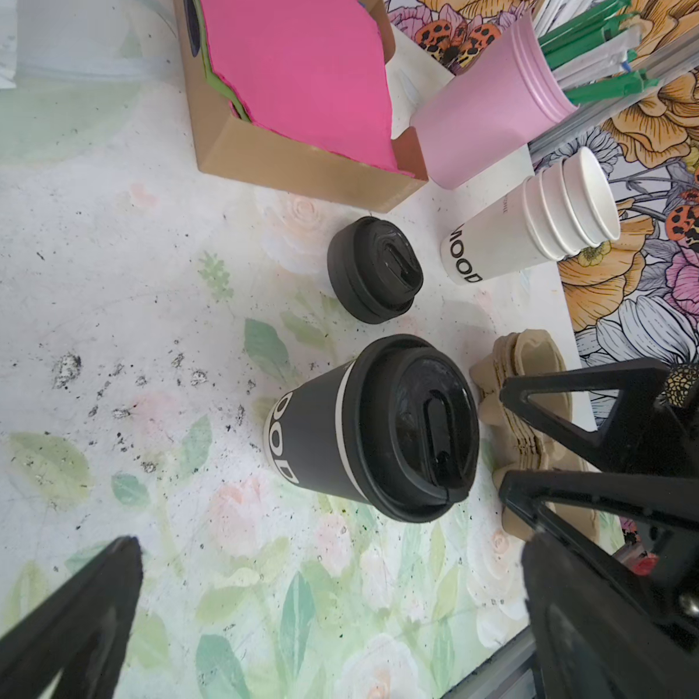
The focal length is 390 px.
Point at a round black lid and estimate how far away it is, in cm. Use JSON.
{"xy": [373, 263], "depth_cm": 32.3}
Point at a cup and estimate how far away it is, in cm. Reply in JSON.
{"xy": [373, 433], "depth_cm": 17.6}
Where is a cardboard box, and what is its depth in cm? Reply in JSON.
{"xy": [241, 151], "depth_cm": 27.5}
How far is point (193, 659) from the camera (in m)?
0.21
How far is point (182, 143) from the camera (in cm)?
28.3
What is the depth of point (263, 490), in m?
0.26
